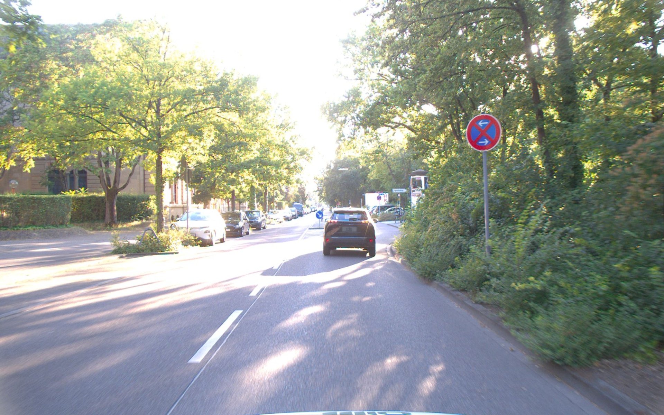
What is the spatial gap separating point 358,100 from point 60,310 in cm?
2356

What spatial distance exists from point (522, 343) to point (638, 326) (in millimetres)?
1401

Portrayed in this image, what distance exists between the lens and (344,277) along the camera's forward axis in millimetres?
12597

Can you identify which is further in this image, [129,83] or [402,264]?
[129,83]

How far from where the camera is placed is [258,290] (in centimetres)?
1042

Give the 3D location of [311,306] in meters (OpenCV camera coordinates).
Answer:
(-0.40, 1.53, 8.73)

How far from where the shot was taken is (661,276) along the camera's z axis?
5.59m

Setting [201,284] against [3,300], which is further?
[201,284]

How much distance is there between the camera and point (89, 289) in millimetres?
11281

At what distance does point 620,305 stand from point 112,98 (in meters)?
17.7

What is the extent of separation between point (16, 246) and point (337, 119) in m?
16.0

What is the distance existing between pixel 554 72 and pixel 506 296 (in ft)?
19.3

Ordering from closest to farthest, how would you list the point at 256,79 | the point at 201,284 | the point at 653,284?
the point at 653,284 → the point at 201,284 → the point at 256,79

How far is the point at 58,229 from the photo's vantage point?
30.6 meters

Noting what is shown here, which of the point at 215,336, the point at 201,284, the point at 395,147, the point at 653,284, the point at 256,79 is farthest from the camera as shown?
the point at 395,147

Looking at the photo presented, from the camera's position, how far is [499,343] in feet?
21.0

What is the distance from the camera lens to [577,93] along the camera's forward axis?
12.1 m

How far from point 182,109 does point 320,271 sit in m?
10.5

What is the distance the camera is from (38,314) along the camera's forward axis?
8459 millimetres

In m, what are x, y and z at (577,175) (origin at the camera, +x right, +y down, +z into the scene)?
(5.10, -0.57, 11.89)

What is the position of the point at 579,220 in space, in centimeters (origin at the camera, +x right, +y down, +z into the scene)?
(352, 23, 812)

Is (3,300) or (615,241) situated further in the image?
(3,300)

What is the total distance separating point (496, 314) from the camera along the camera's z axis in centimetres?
732
